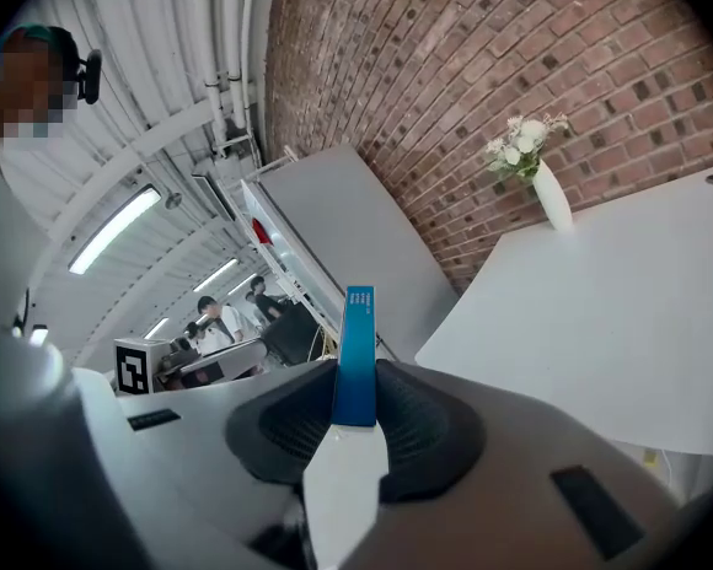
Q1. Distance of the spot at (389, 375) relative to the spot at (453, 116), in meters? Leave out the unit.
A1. 0.785

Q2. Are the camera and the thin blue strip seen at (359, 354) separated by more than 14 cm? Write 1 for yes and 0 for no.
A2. 0

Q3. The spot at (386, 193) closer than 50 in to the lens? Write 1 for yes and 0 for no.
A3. 1

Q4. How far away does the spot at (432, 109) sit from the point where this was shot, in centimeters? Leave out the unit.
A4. 48.2

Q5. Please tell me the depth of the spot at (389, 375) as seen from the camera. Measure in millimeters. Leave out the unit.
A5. 92

